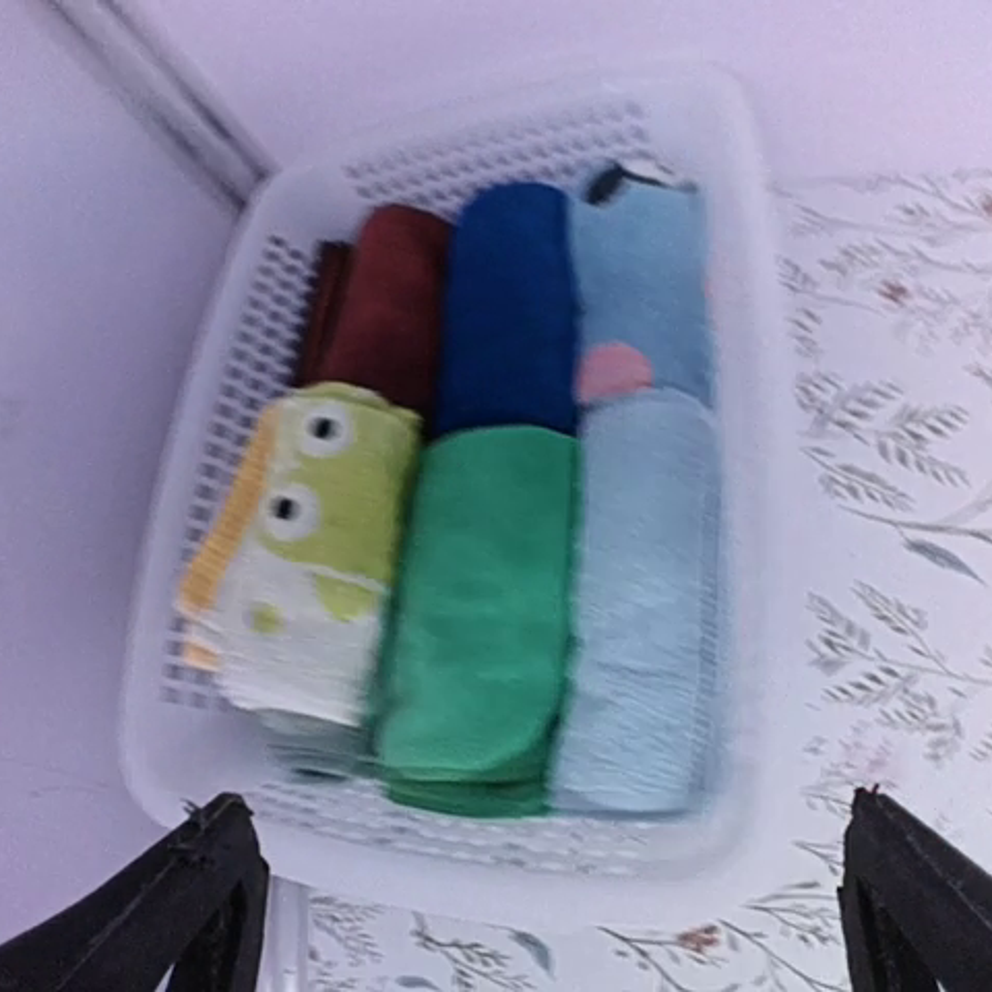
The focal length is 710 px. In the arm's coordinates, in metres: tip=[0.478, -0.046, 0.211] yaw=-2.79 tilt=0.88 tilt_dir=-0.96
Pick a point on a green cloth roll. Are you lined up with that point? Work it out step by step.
Green cloth roll: at (476, 656)
Where the gripper would land, going straight down: (670, 801)
Gap right in the image ≈ -0.071 m
Gap up in the image ≈ 0.053 m
Image right, in the arm's axes = (cos(yaw), sin(yaw)) = (cos(-2.79), sin(-2.79)) = (-0.939, -0.344)
Image up, in the arm's axes = (-sin(yaw), cos(yaw)) = (0.344, -0.939)
Move = gap right × image right + gap up × image up = -0.071 × (-0.939, -0.344) + 0.053 × (0.344, -0.939) = (0.085, -0.025) m
New position = tip + move = (0.478, -0.046) + (0.085, -0.025) = (0.563, -0.071) m
Distance to move = √(0.085² + (-0.025)²) = 0.089 m
Lined up (within 0.02 m)? 0.089 ≥ 0.02, so no
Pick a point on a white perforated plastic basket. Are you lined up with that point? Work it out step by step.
White perforated plastic basket: at (559, 869)
Where the gripper would land, going straight down: (670, 801)
Gap right in the image ≈ -0.032 m
Gap up in the image ≈ -0.020 m
Image right, in the arm's axes = (cos(yaw), sin(yaw)) = (cos(-2.79), sin(-2.79)) = (-0.939, -0.344)
Image up, in the arm's axes = (-sin(yaw), cos(yaw)) = (0.344, -0.939)
Move = gap right × image right + gap up × image up = -0.032 × (-0.939, -0.344) + (-0.020) × (0.344, -0.939) = (0.023, 0.030) m
New position = tip + move = (0.478, -0.046) + (0.023, 0.030) = (0.501, -0.016) m
Distance to move = √(0.023² + 0.030²) = 0.038 m
Lined up (within 0.02 m)? 0.038 ≥ 0.02, so no
